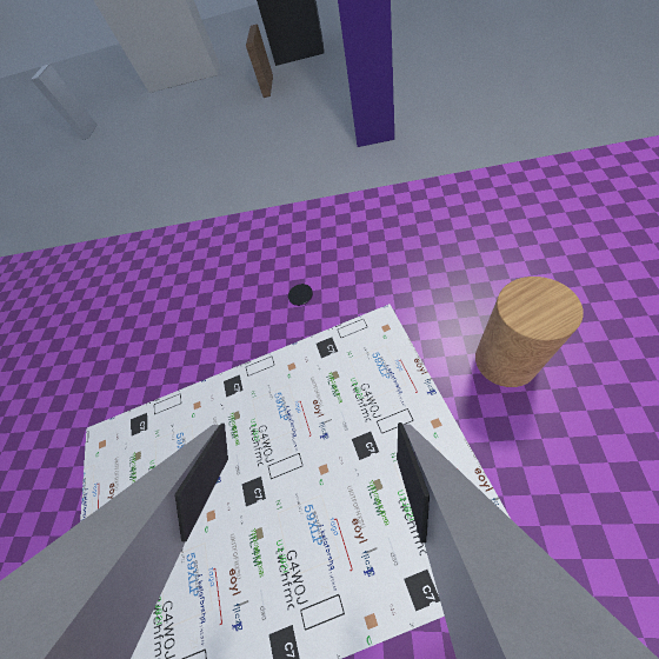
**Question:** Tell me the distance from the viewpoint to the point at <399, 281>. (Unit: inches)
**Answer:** About 12.3 in

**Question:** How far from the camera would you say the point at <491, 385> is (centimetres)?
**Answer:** About 25.0 cm

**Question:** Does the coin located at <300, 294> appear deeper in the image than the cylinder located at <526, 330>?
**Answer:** Yes

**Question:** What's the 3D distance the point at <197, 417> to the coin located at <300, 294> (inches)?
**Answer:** About 5.7 in

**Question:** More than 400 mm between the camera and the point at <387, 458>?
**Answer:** No

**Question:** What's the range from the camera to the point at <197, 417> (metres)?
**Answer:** About 0.285 m

